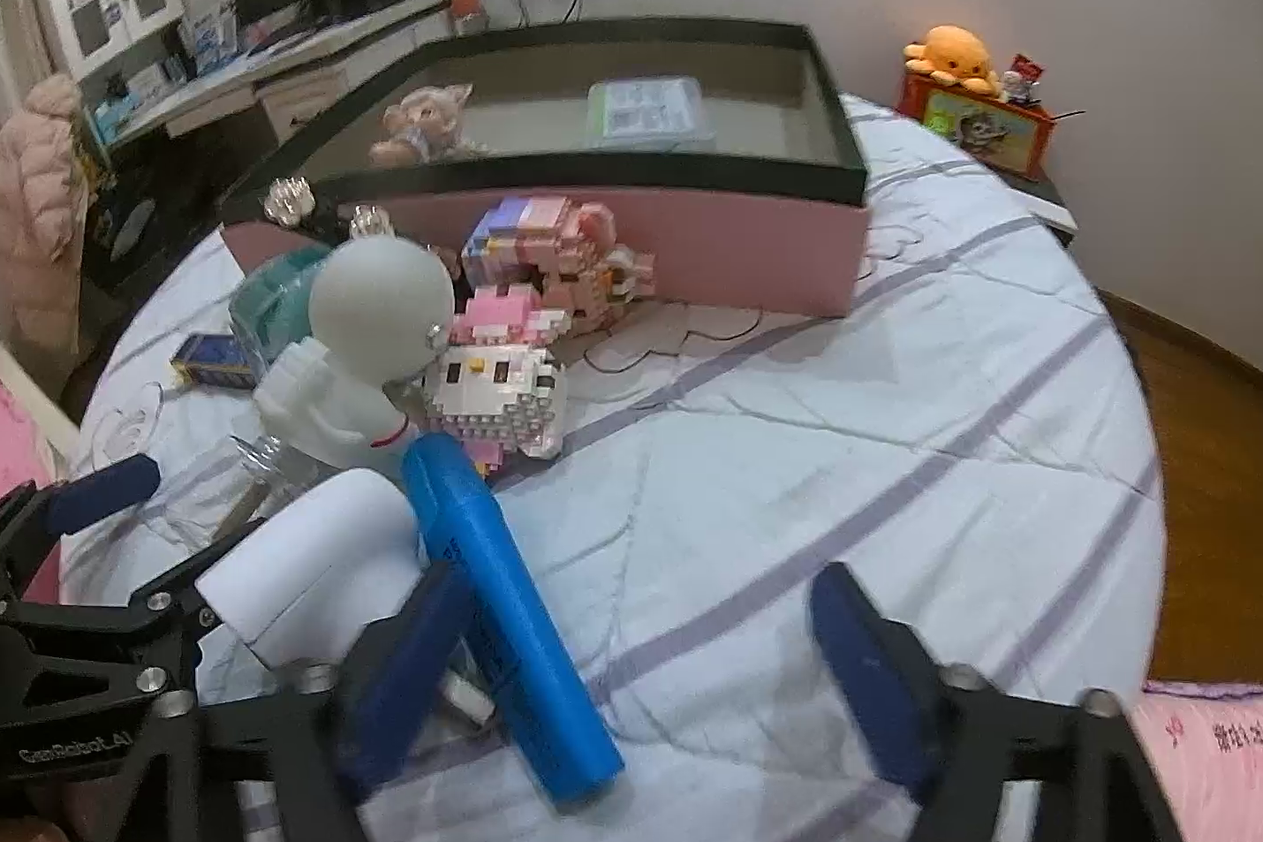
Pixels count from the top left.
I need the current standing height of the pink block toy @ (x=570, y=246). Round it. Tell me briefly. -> I'd say 2 inches.
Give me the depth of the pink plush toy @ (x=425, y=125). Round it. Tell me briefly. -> Estimated at 10 inches.
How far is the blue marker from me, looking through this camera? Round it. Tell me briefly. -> I'd estimate 4 inches.
